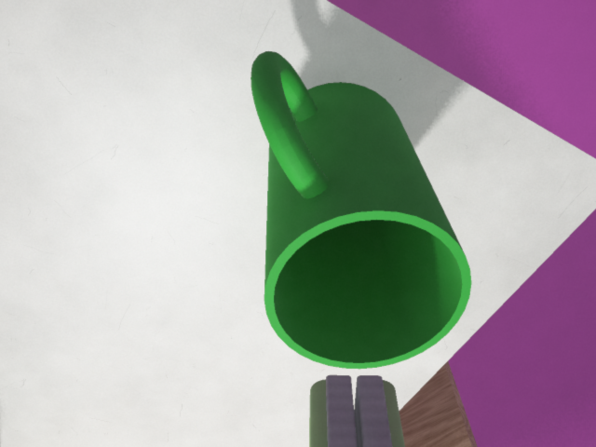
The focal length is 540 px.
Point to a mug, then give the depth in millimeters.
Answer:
[358,265], 233 millimeters

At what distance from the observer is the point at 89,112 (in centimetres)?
24.9

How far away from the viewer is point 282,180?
7.70 inches

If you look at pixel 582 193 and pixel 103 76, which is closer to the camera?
pixel 103 76

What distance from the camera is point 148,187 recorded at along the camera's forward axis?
10.68 inches

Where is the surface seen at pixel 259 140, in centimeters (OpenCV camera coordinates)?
(-1.9, -4.0, 25.9)

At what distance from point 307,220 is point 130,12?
0.428 feet

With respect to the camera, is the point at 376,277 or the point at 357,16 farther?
the point at 357,16

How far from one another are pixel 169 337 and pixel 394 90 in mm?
198

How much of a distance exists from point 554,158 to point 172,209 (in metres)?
0.197

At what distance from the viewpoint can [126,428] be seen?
1.237ft

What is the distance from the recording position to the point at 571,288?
1.257m

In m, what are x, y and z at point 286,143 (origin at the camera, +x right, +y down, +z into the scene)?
(-0.003, -0.023, 0.158)

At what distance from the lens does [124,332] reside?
0.326 meters

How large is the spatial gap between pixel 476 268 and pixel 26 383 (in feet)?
0.951

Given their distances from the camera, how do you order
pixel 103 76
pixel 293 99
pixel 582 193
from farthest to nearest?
pixel 582 193 > pixel 103 76 > pixel 293 99

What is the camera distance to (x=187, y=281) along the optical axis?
30.6cm

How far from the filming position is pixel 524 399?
148.3cm
